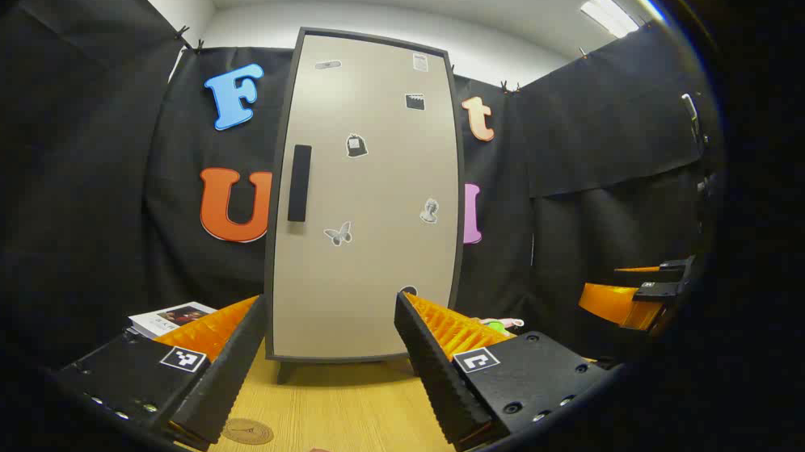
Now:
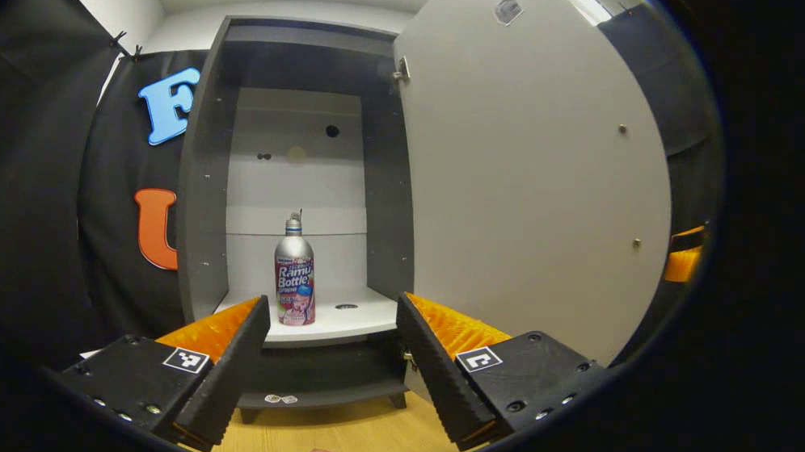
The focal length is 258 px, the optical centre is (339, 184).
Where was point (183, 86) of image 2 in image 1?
[247, 80]
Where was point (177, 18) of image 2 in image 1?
[230, 13]
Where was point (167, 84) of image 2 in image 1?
[232, 77]
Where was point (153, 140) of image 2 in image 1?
[219, 125]
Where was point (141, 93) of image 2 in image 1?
[207, 83]
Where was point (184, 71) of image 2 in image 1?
[248, 66]
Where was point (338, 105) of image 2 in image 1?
hidden
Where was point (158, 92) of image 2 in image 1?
[224, 83]
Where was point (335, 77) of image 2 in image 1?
hidden
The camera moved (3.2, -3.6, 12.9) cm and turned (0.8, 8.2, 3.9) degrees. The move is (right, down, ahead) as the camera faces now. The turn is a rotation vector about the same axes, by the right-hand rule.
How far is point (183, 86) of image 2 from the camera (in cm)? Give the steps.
In image 1: (247, 80)
Lens distortion: too large to triangulate
Depth by eye ≈ 80.8 cm
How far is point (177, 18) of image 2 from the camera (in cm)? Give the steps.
In image 1: (230, 13)
Lens distortion: too large to triangulate
Depth by eye ≈ 137.7 cm
